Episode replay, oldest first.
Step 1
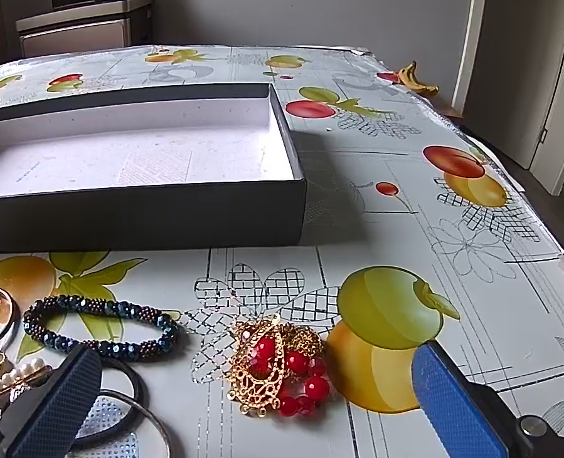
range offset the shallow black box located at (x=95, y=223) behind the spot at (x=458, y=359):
2.9 centimeters.
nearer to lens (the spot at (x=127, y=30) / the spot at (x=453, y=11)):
The spot at (x=127, y=30).
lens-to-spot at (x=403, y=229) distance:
23.5 centimeters.
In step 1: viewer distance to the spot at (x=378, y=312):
18.0 centimeters.
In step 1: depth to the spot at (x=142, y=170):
26.6 centimeters.
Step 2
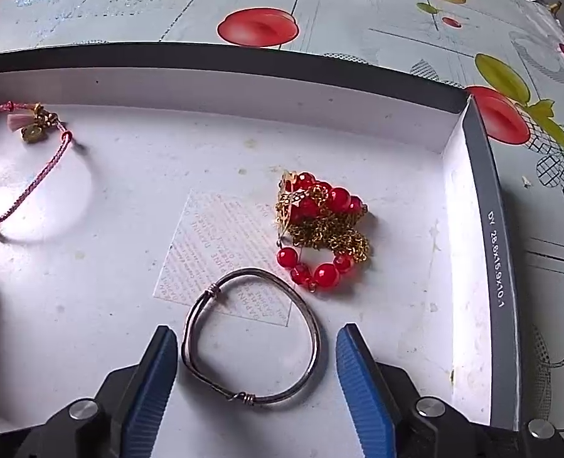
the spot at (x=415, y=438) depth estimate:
6.6 centimeters.
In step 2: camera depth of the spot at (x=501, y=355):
10.0 centimeters.
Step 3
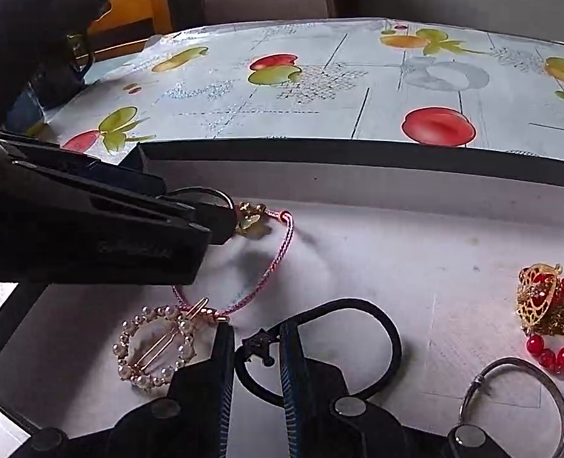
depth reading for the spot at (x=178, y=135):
31.1 centimeters.
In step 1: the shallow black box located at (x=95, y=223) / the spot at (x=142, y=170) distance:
8.8 centimeters.
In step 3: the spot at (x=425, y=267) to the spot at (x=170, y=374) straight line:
12.1 centimeters.
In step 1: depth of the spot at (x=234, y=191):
18.7 centimeters.
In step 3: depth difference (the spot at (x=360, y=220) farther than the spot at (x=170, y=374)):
4.8 centimeters.
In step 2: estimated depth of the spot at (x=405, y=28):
25.6 centimeters.
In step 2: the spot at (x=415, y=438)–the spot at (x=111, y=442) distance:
6.1 centimeters.
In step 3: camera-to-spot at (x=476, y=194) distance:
17.6 centimeters.
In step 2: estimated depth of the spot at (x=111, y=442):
6.3 centimeters.
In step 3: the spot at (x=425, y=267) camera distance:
16.8 centimeters.
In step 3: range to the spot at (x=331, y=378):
9.0 centimeters.
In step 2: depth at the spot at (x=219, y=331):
13.0 centimeters.
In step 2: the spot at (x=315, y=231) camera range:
14.8 centimeters.
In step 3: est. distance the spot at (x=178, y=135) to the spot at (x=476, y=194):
23.7 centimeters.
